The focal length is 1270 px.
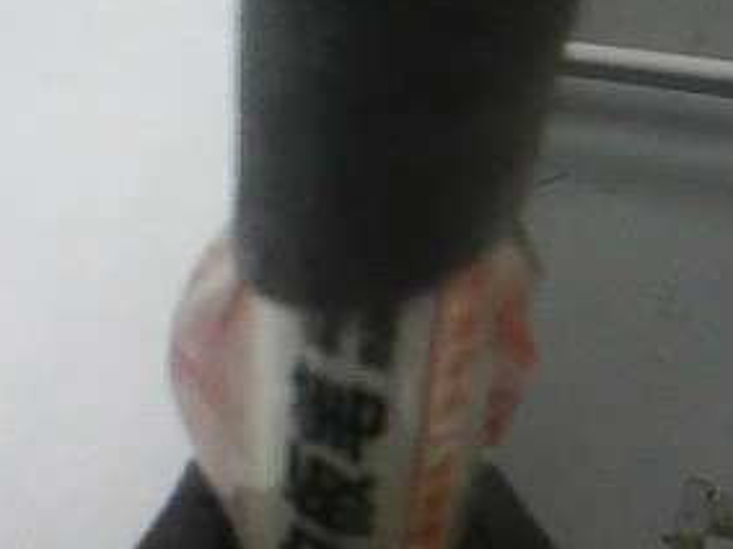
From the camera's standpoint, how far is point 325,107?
68 mm

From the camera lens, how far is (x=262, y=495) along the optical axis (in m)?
0.092

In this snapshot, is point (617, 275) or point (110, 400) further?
point (617, 275)

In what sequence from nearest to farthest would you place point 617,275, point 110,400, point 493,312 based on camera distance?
1. point 493,312
2. point 110,400
3. point 617,275

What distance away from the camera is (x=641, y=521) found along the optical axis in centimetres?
110.8

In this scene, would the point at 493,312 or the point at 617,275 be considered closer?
the point at 493,312

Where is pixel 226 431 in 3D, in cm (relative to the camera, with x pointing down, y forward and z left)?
(1.2, 9.4, 1.0)

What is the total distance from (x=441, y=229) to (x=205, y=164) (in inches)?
12.99

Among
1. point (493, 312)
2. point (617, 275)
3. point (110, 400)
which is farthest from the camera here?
point (617, 275)

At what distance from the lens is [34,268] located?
1.172ft

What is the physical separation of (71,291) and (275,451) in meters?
0.286

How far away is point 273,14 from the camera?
0.067 m

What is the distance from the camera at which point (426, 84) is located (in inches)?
2.61

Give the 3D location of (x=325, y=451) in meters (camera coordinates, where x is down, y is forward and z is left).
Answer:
(0.012, 0.086, 0.003)

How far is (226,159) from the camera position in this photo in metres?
0.402

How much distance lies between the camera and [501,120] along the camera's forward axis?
7.0 cm

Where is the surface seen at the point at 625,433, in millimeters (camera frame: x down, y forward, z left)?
(143, 1148, -233)

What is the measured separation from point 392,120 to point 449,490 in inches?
1.39

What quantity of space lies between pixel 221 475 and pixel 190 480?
0.61 inches

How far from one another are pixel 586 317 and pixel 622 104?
24.0cm

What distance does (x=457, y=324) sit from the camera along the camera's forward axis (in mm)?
81
